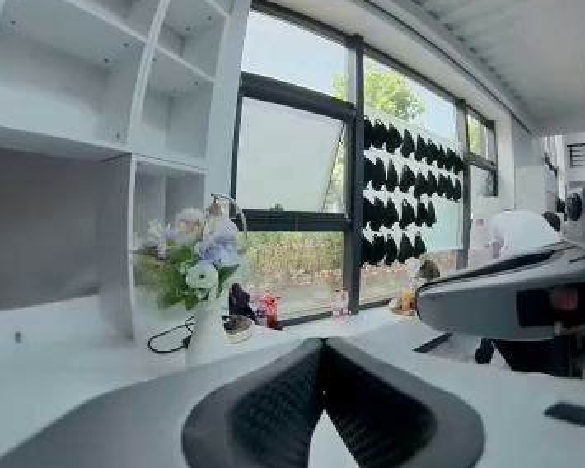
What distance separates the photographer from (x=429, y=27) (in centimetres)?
156.4

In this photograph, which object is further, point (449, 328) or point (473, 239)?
point (473, 239)

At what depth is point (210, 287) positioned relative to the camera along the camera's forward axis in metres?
0.344

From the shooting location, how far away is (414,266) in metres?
2.198

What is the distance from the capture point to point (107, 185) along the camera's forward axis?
652 mm

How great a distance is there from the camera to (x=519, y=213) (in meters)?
1.393

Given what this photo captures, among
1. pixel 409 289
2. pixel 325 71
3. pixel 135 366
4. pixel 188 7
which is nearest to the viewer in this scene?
pixel 135 366

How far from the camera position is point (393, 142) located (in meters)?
1.960

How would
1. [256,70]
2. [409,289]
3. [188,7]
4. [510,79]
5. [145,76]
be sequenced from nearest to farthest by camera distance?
[145,76] → [188,7] → [256,70] → [409,289] → [510,79]

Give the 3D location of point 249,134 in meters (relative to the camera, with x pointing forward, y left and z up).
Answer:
(1.484, 0.276, 0.620)

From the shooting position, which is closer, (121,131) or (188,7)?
(121,131)

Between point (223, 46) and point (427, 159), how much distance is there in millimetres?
2140

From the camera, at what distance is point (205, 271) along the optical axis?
0.342 metres

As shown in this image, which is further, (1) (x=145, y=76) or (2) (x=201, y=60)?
(2) (x=201, y=60)

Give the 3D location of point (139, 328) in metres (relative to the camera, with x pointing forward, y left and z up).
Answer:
(0.693, 0.470, -0.292)

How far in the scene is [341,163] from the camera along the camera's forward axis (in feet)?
5.946

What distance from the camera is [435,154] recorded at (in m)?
2.249

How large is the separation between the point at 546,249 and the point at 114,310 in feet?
2.987

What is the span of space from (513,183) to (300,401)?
4.134 m

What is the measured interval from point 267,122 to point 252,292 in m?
1.109

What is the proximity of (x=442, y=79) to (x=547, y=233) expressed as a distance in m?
2.018

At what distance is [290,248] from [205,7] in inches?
55.67

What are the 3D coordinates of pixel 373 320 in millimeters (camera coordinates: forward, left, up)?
(1674, -564, -625)
